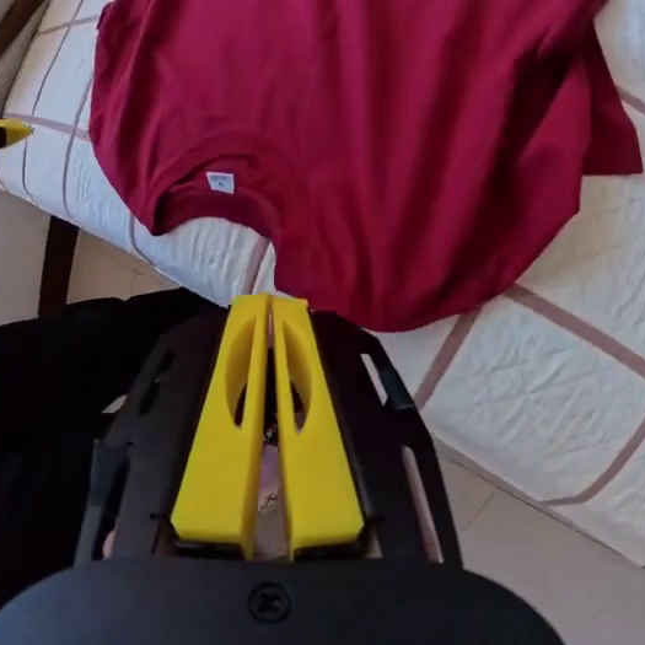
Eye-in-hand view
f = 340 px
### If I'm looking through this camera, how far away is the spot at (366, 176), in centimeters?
Its depth is about 27.6 cm.

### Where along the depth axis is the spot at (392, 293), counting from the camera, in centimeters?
Around 28.1 cm.

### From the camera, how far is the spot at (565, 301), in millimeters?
I'd estimate 246 mm.

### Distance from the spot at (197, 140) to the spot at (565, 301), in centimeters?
37.7 cm or so.

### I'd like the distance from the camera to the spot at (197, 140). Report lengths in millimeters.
Somewhere near 317 mm.

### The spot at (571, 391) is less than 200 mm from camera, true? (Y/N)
N

